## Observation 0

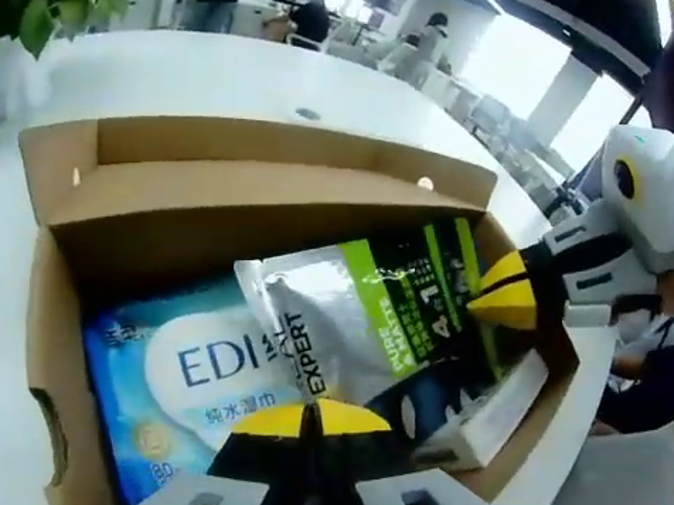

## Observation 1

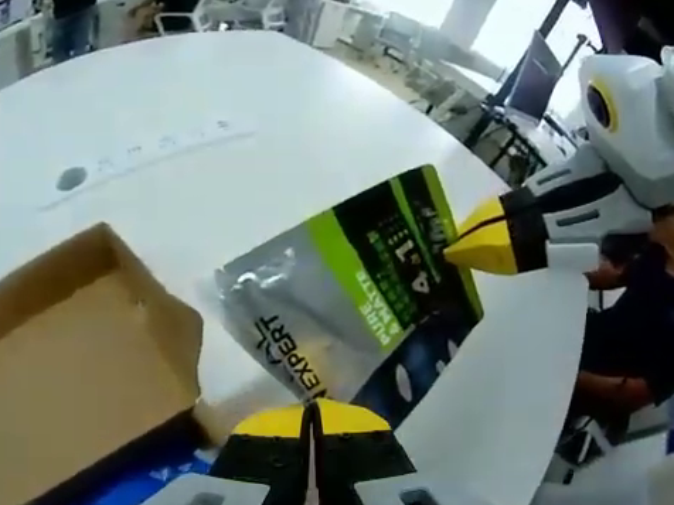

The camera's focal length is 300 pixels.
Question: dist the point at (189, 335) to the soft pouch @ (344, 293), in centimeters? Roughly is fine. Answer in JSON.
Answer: {"estimate_cm": 7}

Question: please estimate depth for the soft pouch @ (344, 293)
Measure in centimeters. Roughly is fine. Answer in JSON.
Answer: {"estimate_cm": 14}

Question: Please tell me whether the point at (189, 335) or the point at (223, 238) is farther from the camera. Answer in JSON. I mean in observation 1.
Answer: {"estimate": "point at (223, 238)"}

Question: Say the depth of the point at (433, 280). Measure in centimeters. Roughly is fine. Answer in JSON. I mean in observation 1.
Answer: {"estimate_cm": 18}

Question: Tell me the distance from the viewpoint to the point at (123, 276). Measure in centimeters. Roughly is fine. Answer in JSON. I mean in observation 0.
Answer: {"estimate_cm": 11}

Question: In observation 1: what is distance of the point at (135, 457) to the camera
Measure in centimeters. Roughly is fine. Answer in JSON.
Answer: {"estimate_cm": 10}

